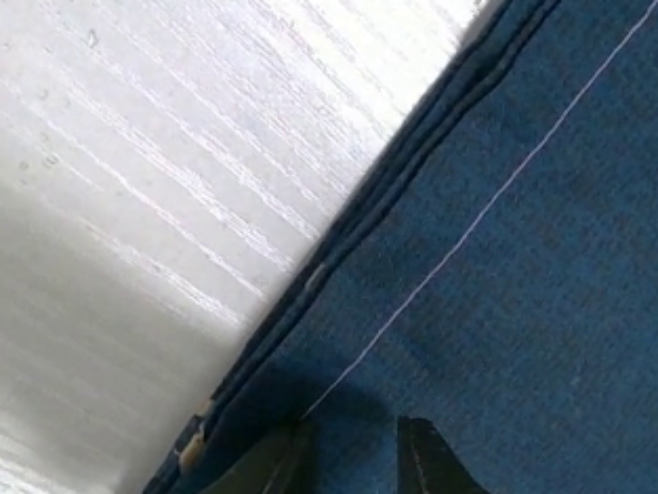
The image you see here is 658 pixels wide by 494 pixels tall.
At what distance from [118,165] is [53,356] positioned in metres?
0.032

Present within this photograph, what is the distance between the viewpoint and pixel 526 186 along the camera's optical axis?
0.144 m

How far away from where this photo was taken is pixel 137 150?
12.7cm

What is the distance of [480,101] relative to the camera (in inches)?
5.42

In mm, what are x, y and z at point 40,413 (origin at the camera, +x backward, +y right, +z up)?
(-133, -46, -27)

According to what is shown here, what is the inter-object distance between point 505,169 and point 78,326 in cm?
7.5

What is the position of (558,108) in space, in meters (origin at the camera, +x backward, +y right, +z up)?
(-0.142, 0.039, 0.023)

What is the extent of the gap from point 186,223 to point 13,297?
1.10 inches

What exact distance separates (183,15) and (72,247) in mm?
38

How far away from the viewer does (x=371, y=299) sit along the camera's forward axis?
14.2cm

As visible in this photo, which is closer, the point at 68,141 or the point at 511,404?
the point at 68,141

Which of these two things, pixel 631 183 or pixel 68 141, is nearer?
pixel 68 141

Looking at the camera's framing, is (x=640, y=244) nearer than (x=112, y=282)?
No

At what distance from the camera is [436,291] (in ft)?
0.476

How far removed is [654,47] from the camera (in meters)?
0.143

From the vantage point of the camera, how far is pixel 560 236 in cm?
14.8

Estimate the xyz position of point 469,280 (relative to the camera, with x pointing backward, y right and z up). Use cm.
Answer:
(-14.6, 2.5, -0.6)

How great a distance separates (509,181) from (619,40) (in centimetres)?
3.0

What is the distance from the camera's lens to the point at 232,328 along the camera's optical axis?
5.45 inches

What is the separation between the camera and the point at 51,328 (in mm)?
130

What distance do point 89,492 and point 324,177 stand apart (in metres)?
0.067
